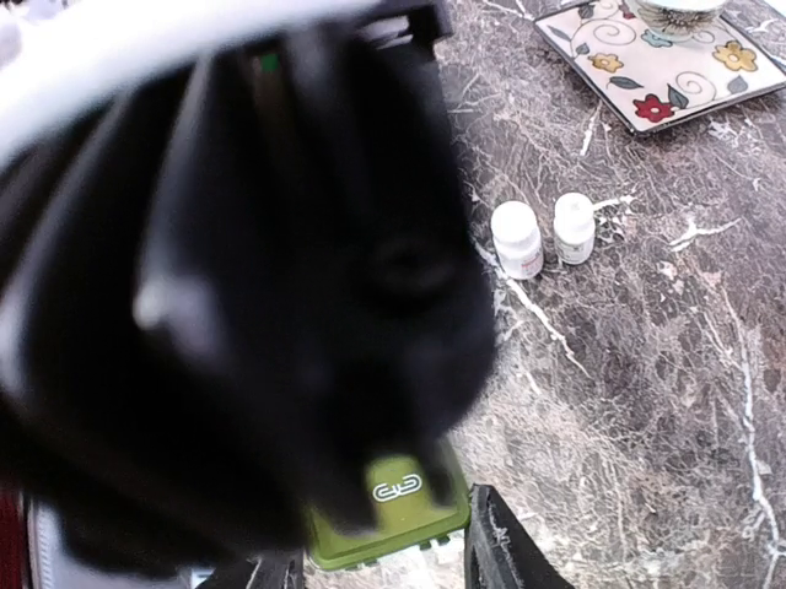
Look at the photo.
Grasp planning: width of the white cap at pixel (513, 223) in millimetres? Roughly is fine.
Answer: Looks like 28 mm.
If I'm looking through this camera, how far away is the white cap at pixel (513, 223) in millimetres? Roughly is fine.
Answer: Roughly 254 mm.
